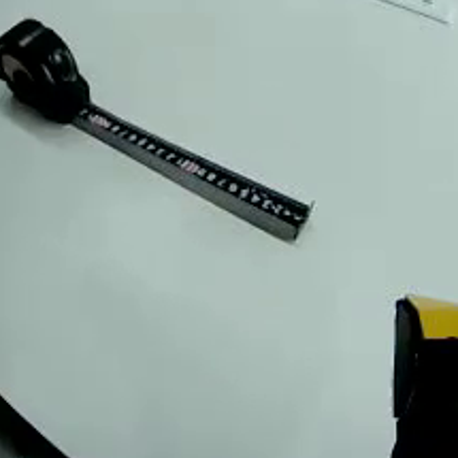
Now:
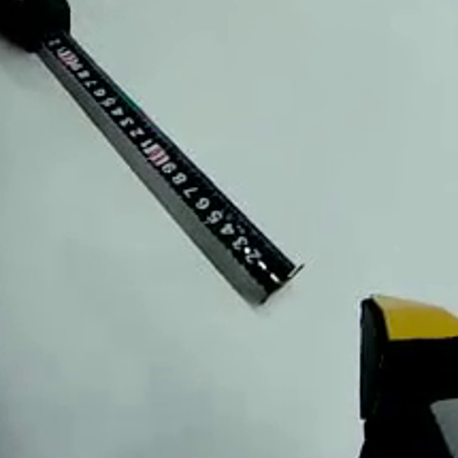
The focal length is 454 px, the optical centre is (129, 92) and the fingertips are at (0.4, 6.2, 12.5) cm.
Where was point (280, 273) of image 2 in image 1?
[301, 215]
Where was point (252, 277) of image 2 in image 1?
[281, 223]
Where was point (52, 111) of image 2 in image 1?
[99, 160]
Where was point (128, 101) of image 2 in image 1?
[156, 138]
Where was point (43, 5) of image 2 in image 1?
[70, 86]
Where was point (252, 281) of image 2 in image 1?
[281, 226]
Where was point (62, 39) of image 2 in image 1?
[88, 108]
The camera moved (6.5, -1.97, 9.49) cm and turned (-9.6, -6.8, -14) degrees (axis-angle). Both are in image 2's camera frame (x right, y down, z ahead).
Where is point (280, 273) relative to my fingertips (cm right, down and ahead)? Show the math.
Same point in image 1: (301, 215)
Lens distortion: large, but it has little effect on this depth
Corrected for the turn = (301, 215) rotated by (9.6, 6.8, 14) degrees = (330, 185)
Disparity in y = 185 − 273 = -88 px
Pixels from centre = 185 − 92 = 93 px
Depth = (focal length × move down − pixels from centre × move ahead) ÷ disparity = (454 × (-1.97) − 93 × 9.49) ÷ (-88) = (-894.38 − 882.57) ÷ (-88) = -1776.95 ÷ (-88) = 20.2 cm
Right of the camera ≈ 7.4 cm
Down from the camera ≈ 8.9 cm
Offset = (right, down, depth) − fingertips = (7.4, 8.9, 20.2) − (0.4, 6.2, 12.5) = (7.0, 2.7, 7.7) cm
Between the fingers? no
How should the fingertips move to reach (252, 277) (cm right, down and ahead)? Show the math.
Same point in image 1: (281, 223)
Lens distortion: large, but it has little effect on this depth
Corrected for the turn = (281, 223) rotated by (9.6, 6.8, 14) degrees = (308, 187)
Disparity in y = 187 − 277 = -90 px
Pixels from centre = 187 − 92 = 95 px
Depth = (focal length × move down − pixels from centre × move ahead) ÷ disparity = (454 × (-1.97) − 95 × 9.49) ÷ (-90) = (-894.38 − 901.55) ÷ (-90) = -1795.93 ÷ (-90) = 20.0 cm
Right of the camera ≈ 5.9 cm
Down from the camera ≈ 8.9 cm
Offset = (right, down, depth) − fingertips = (5.9, 8.9, 20.0) − (0.4, 6.2, 12.5) = (5.5, 2.7, 7.5) cm
Between the fingers? no
